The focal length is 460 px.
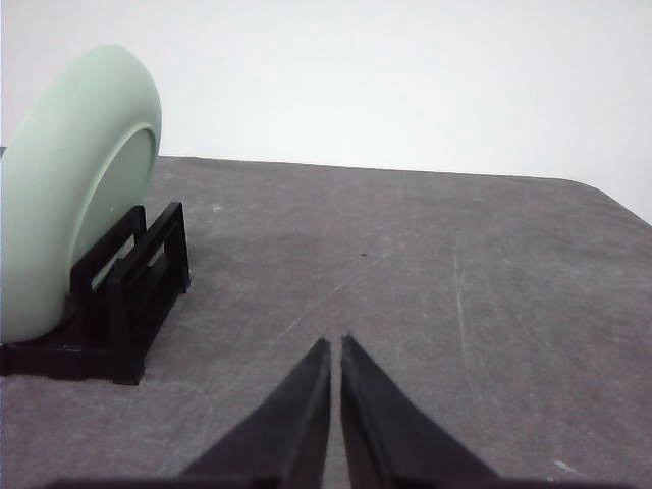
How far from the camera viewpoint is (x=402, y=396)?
9.3 cm

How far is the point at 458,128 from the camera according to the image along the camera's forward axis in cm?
70.6

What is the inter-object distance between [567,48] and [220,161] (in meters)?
0.53

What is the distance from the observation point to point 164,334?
13.39 inches

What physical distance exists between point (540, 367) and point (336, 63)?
0.50m

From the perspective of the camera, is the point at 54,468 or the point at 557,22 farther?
the point at 557,22

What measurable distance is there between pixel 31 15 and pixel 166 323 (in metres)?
0.54

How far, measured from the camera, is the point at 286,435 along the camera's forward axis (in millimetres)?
78

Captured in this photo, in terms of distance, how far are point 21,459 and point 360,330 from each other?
0.735ft

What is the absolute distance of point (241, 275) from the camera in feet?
1.37

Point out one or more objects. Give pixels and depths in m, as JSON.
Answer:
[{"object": "pale green plate", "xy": [71, 183], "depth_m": 0.232}]

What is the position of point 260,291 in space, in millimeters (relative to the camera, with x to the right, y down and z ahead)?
(-65, 42, 399)

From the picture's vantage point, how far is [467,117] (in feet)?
2.29

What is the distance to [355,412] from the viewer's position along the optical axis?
0.302 ft

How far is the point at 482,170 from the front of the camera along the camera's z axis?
2.419ft

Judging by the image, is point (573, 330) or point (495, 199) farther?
point (495, 199)

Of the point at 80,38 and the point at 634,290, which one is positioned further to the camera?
the point at 80,38

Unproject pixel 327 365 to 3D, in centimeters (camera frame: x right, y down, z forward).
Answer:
(-0.2, 2.9, 10.9)
